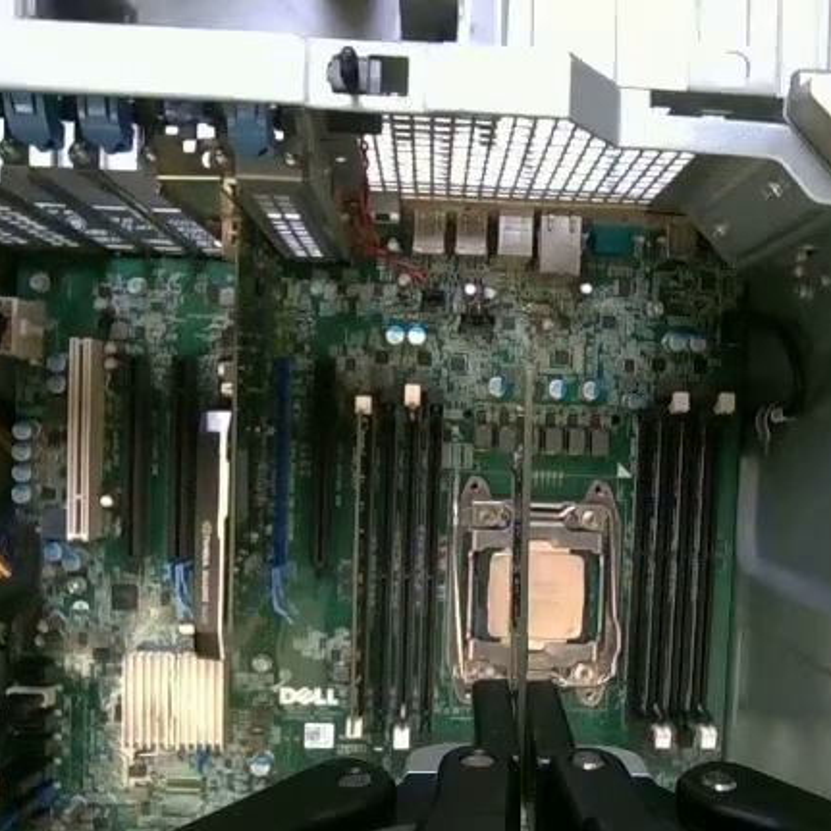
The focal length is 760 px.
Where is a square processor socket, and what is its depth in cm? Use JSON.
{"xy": [556, 569], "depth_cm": 33.5}
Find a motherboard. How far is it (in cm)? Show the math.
Pixel: (276, 457)
Edges: (43, 567), (733, 504)
Apparent size = sqrt((733 - 43)**2 + (567 - 504)**2) = 693 px
Physical size ~ 30.7 cm
Depth = focal length * physical size / apparent size = 760 * 30.7 / 693 = 33.7 cm
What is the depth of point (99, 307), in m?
0.322
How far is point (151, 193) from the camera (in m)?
0.246
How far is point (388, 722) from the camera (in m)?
0.337
